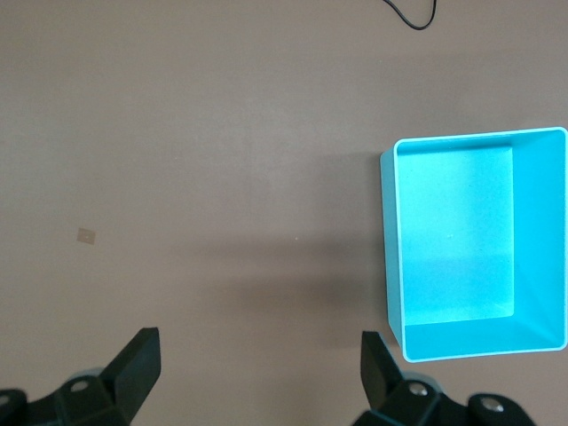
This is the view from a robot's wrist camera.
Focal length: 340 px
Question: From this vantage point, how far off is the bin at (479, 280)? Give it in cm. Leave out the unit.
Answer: 58.5

